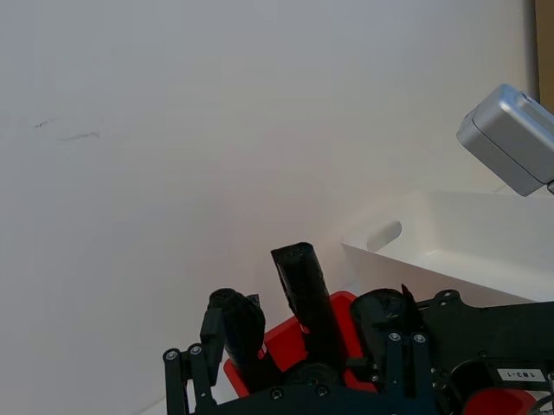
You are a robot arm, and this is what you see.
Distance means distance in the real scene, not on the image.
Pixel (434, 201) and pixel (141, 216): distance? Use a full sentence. The actual distance between pixel (434, 201) and pixel (141, 216) is close to 17.5 inches.
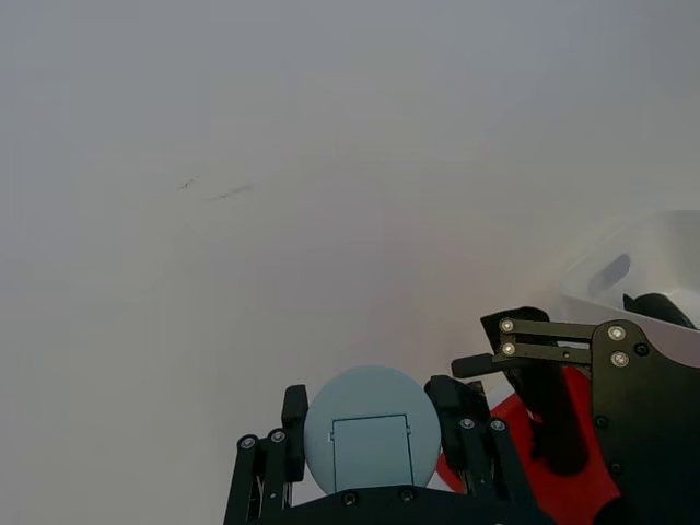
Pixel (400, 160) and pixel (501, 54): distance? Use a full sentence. The actual distance between pixel (400, 160) and pixel (501, 54) is close to 6.4 inches.
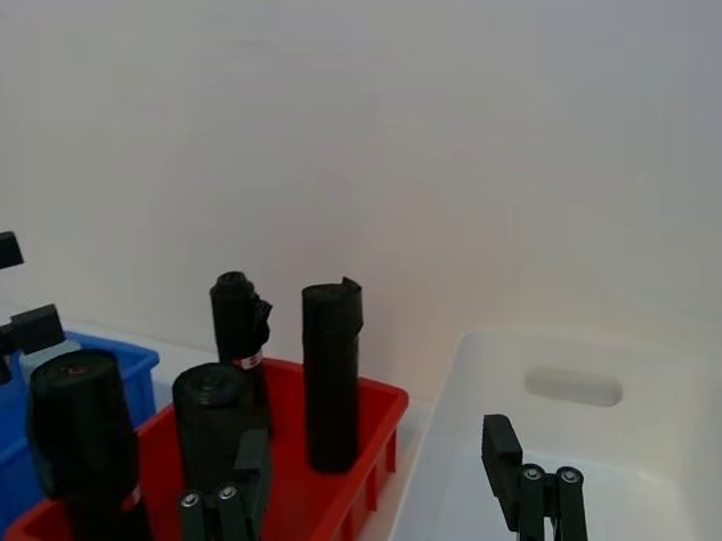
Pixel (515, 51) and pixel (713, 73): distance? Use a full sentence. The actual distance between pixel (515, 51) and pixel (713, 73) is close to 5.7 inches.
